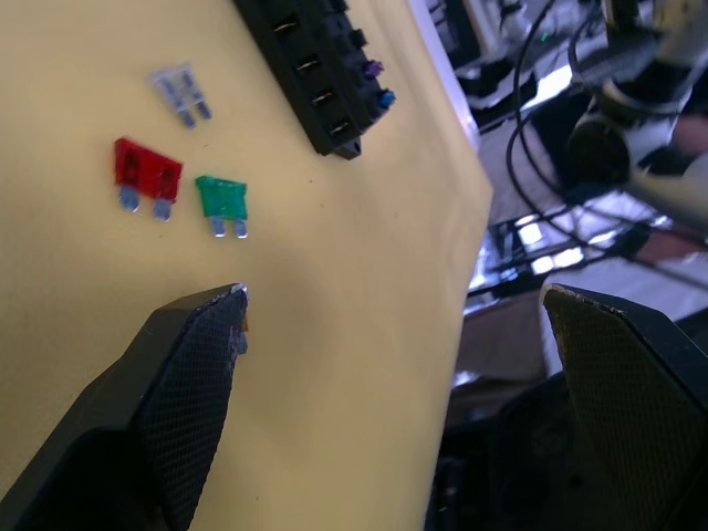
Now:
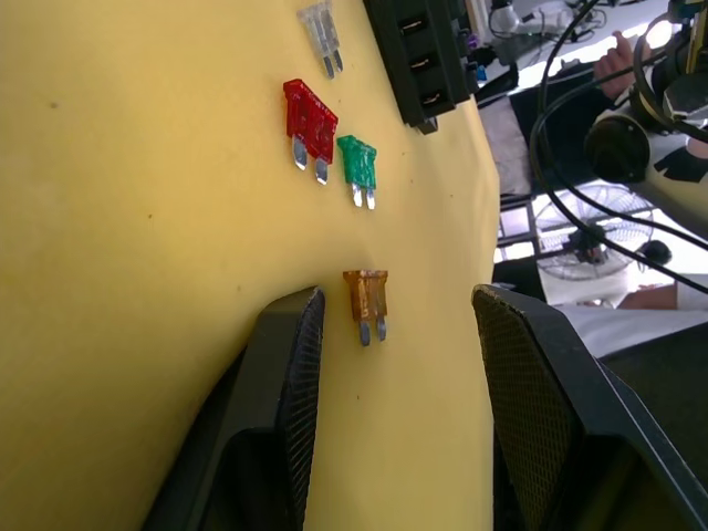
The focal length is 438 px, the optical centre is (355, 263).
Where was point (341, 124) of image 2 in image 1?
[206, 166]
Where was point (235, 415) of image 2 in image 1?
on the gripper
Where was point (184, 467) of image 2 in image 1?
on the gripper
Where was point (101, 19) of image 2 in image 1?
out of view
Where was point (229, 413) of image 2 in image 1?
on the gripper
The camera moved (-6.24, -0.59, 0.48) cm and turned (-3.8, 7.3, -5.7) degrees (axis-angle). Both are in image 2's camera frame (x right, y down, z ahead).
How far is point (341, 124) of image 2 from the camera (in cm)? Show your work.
Same point in image 1: (206, 166)
Lens distortion: small
With the camera's turn undone = (206, 166) rotated by (3.8, -7.3, 5.7) degrees = (150, 111)
Disparity in x = 150 − 341 = -191 px
Pixels from centre = 150 − 355 = -205 px
Depth = (focal length × move right − pixels from centre × move ahead) / disparity = (438 × (-6.24) − (-205) × 0.48) / (-191) = (-2733.12 − (-98.4)) / (-191) = -2634.72 / (-191) = 13.8 cm
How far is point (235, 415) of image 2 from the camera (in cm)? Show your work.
Same point in image 1: it moves with the camera, so can't triangulate
Depth ≈ 5.7 cm
